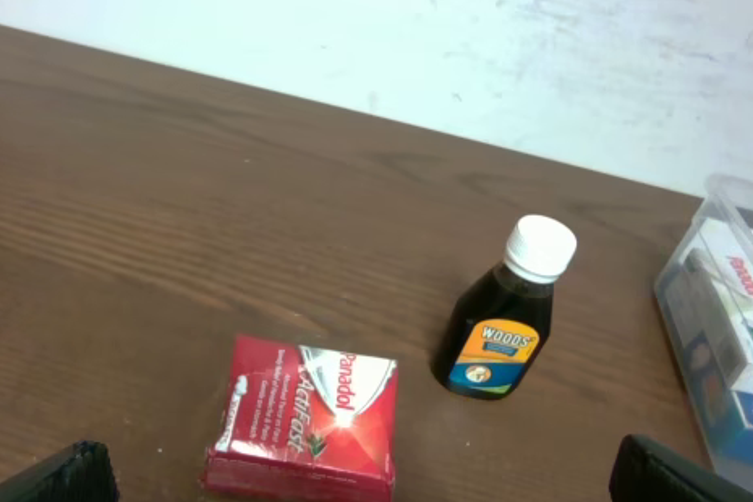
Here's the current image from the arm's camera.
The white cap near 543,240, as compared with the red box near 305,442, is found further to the right in the image.
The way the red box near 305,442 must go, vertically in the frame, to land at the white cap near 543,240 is up.
